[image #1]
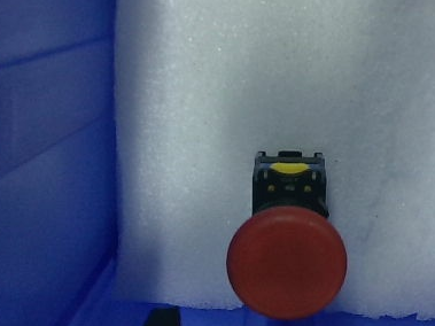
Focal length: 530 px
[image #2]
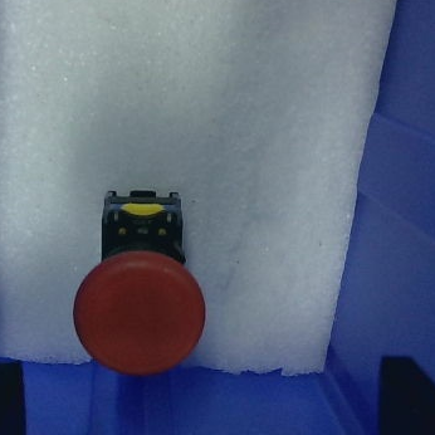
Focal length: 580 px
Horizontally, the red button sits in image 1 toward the right.
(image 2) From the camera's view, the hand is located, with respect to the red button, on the right.
